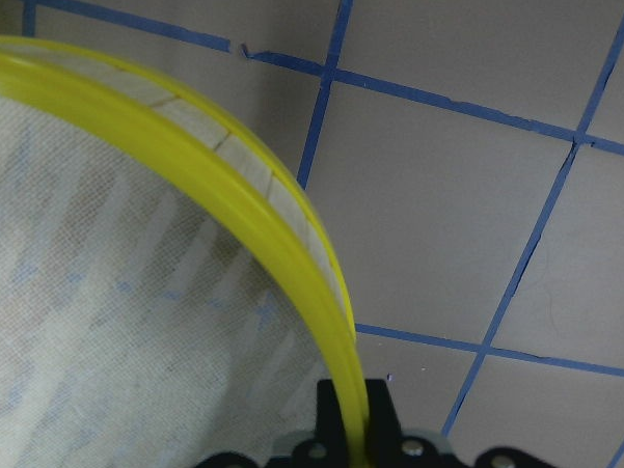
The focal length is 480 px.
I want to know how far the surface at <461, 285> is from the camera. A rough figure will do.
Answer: ~49 cm.
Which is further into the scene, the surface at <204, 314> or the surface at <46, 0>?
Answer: The surface at <46, 0>.
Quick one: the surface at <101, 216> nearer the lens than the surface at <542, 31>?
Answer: Yes.
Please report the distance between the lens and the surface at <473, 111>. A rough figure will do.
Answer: ~42 cm.
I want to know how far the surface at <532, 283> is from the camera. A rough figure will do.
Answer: ~49 cm.
